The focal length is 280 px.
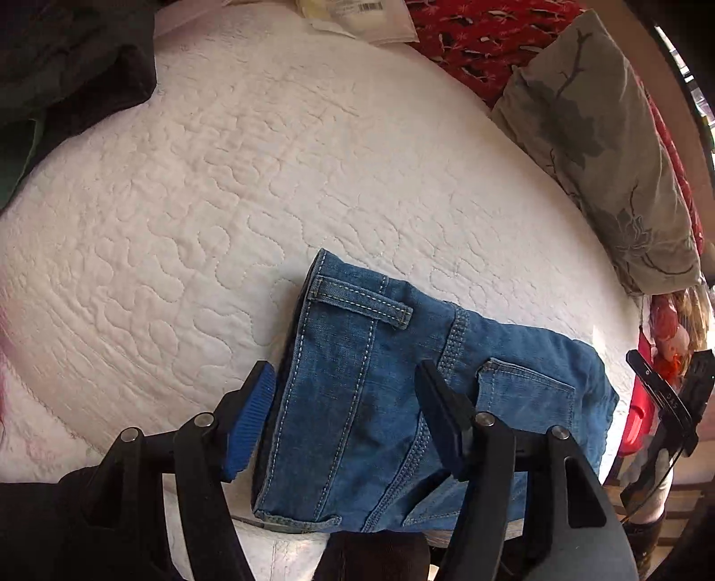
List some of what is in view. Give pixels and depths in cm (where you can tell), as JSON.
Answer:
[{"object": "plastic packet", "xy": [357, 14]}, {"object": "white quilted bed", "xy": [223, 178], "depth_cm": 16.3}]

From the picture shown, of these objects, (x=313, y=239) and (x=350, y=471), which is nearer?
(x=350, y=471)

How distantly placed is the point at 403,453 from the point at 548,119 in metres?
0.452

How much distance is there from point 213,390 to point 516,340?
7.81 inches

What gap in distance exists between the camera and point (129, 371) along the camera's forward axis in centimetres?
13.3

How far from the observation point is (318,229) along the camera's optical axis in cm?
17.5

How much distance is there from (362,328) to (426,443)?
8.0 cm

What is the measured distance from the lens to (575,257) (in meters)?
0.295

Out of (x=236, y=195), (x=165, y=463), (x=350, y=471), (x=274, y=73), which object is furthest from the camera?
(x=274, y=73)

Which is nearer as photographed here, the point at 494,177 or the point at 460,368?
the point at 460,368

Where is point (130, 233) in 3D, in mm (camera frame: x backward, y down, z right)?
(-138, -40, -142)

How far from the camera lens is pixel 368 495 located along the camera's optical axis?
130 mm

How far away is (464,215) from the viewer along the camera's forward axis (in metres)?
0.223

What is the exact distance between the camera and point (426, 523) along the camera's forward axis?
147mm

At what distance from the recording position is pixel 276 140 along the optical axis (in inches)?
7.09

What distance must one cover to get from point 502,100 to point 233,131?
378mm

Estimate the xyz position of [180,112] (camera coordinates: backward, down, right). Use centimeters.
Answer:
(-16.3, -15.3, -13.9)

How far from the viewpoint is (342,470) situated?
128mm
